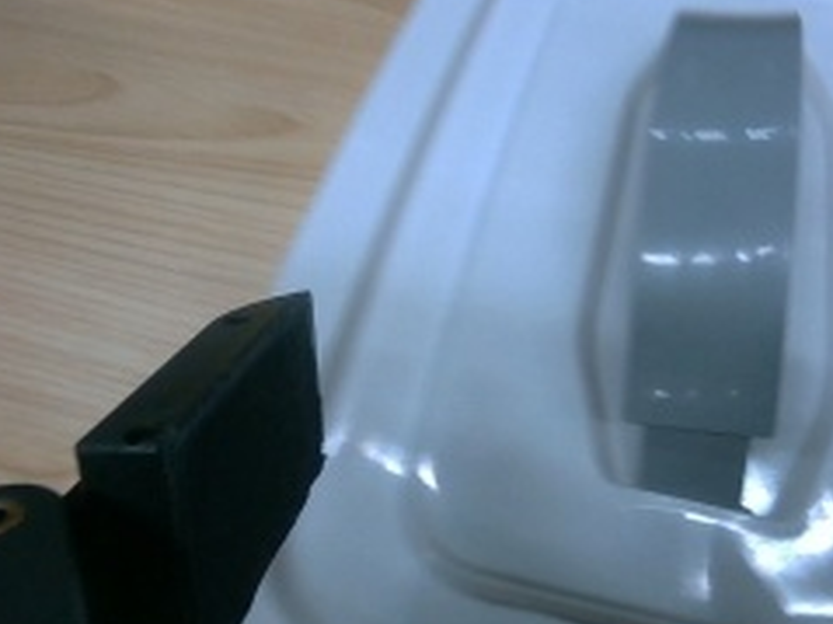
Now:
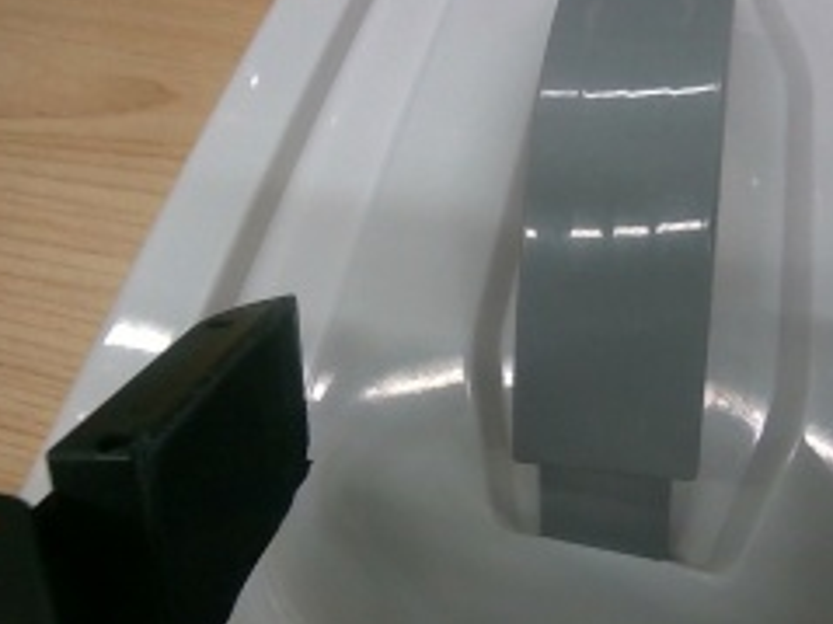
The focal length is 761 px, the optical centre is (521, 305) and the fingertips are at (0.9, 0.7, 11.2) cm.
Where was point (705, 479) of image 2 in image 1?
[775, 445]
